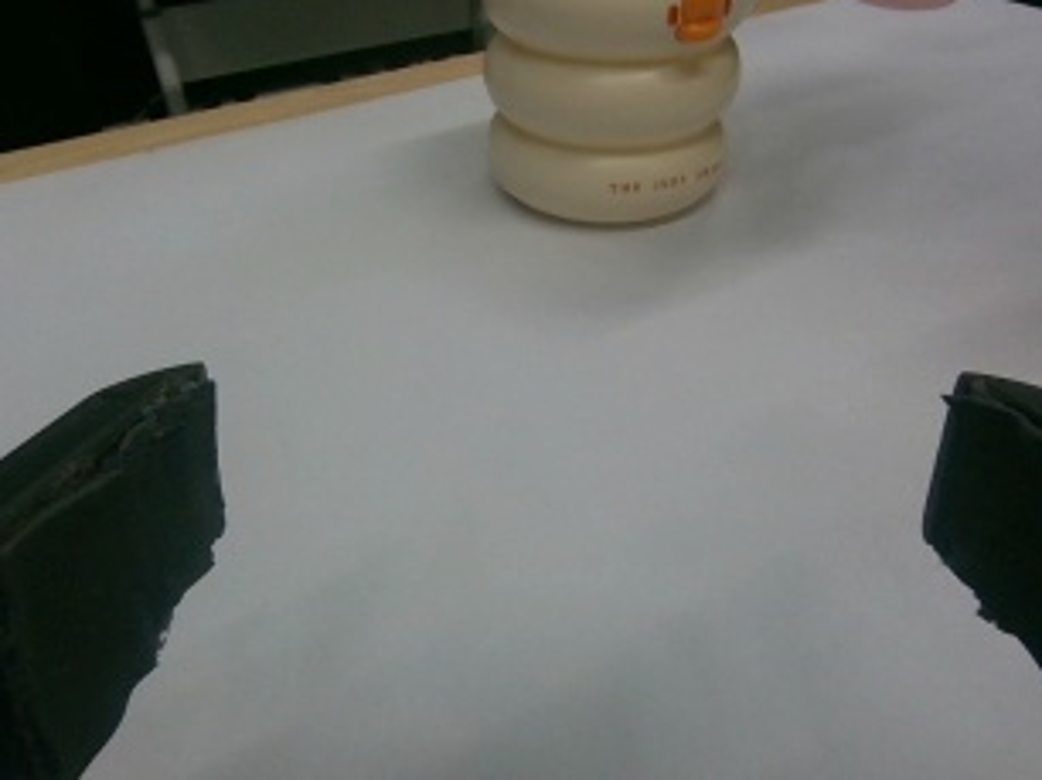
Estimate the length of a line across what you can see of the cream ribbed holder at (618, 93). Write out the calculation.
Physical size ~ 9.2 cm
Edge pixels: (492, 93), (733, 93)
Size in pixels = 733 - 492 = 241 px
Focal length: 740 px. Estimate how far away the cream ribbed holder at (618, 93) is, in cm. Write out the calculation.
Depth = focal length * physical size / size in pixels = 740 * 9.2 / 241 = 28.2 cm
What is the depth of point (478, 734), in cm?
14.8
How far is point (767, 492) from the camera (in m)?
0.195
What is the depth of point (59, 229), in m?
0.312
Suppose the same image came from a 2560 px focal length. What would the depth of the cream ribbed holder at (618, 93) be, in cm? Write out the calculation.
Depth = focal length * physical size / size in pixels = 2560 * 9.2 / 241 = 97.7 cm
